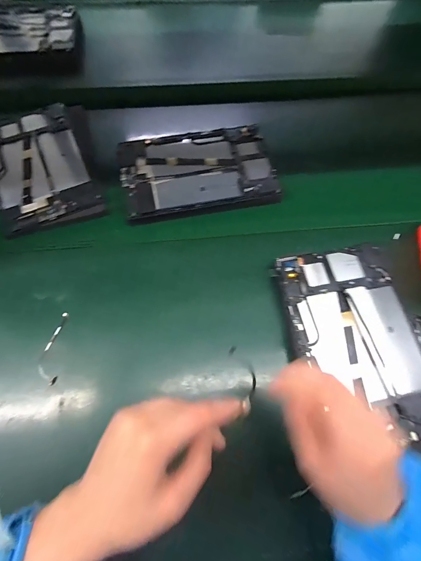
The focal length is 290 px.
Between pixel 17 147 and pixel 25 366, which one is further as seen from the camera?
pixel 17 147

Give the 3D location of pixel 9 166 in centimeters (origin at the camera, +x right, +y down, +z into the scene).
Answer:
(-32.3, -18.3, 46.3)

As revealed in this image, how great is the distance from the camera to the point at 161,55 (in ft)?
3.713

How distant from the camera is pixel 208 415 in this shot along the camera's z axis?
197mm

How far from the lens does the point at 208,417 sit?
0.643ft

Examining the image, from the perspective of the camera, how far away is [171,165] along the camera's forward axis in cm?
45.6

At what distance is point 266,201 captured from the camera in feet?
1.482

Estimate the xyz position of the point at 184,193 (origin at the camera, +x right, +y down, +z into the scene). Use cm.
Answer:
(-4.0, -13.2, 43.8)

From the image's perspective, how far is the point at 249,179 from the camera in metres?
0.452

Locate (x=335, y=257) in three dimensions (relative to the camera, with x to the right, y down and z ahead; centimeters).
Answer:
(17.4, -3.2, 40.1)

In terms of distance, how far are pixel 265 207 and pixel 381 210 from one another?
0.588 feet

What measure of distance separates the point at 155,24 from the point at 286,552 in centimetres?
144.3

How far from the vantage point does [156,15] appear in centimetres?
100.4

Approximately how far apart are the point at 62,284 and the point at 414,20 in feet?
3.481

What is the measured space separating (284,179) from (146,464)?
17.38 inches

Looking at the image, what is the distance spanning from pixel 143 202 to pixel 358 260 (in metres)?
0.317

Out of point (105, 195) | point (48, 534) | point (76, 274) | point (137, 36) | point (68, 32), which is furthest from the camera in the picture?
point (137, 36)

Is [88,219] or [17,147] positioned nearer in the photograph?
[88,219]

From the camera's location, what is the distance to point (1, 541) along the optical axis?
0.631 feet

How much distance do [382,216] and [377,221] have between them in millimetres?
11

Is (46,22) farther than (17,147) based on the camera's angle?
Yes

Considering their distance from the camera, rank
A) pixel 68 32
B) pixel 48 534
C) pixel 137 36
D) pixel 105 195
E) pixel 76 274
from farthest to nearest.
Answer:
pixel 137 36 → pixel 68 32 → pixel 105 195 → pixel 76 274 → pixel 48 534

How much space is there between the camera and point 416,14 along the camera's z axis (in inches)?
29.06
